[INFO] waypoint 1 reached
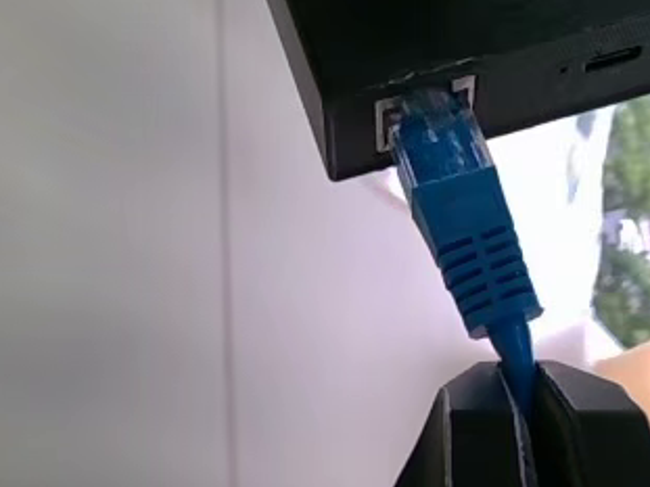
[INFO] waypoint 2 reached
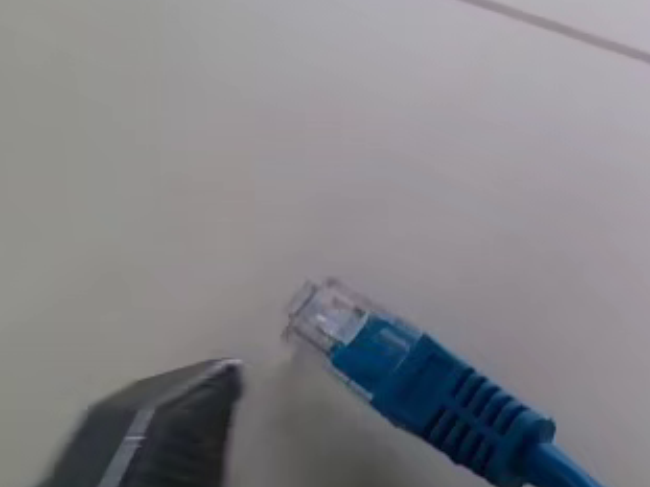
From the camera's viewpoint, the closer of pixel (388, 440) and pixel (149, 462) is pixel (149, 462).
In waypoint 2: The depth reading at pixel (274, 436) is 10.7 centimetres.
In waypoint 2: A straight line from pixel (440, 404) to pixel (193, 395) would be 3.0 centimetres long.
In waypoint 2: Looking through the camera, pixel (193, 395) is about 8.3 centimetres away.
